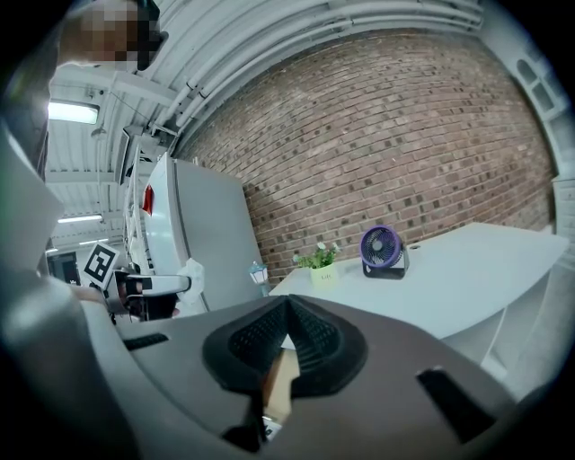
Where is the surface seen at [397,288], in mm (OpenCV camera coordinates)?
(339, 188, 334)

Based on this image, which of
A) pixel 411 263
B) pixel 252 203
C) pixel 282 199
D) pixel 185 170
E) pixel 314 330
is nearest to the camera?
pixel 314 330

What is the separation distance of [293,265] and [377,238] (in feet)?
1.98

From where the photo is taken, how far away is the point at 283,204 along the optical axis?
897mm

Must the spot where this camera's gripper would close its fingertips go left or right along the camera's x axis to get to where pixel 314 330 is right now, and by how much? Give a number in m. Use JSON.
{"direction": "right", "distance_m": 0.023}

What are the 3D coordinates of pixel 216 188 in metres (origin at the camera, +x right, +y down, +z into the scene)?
(-0.419, -0.236, 0.719)

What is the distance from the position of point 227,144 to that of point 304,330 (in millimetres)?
1403

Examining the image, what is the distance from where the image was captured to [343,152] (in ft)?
2.31

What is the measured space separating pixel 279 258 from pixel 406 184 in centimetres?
92.0

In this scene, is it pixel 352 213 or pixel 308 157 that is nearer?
pixel 352 213

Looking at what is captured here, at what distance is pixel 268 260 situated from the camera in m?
1.00

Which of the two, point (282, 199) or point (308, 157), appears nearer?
point (308, 157)

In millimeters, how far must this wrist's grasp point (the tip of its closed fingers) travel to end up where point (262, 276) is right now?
412

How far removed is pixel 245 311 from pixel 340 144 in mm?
903

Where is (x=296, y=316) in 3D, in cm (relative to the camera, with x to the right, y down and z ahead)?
(0.6, 6.7, 9.2)

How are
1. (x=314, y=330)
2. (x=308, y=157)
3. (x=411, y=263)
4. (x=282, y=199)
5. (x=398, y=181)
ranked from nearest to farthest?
(x=314, y=330)
(x=411, y=263)
(x=398, y=181)
(x=308, y=157)
(x=282, y=199)

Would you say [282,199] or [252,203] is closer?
[282,199]

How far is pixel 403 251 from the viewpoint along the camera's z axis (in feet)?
1.20

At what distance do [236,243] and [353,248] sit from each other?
685mm

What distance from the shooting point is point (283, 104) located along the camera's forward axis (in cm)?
80.5

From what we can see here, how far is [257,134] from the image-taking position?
0.92 metres

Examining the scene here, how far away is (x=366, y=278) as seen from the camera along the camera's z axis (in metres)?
0.47

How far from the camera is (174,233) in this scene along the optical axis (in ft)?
1.46

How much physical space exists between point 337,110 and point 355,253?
2.969 ft

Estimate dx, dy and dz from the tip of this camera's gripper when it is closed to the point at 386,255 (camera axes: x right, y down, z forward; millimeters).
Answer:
(337, 38, 288)

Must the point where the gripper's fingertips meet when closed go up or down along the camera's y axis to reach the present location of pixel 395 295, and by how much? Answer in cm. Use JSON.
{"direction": "down", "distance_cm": 14.3}

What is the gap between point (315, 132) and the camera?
0.75m
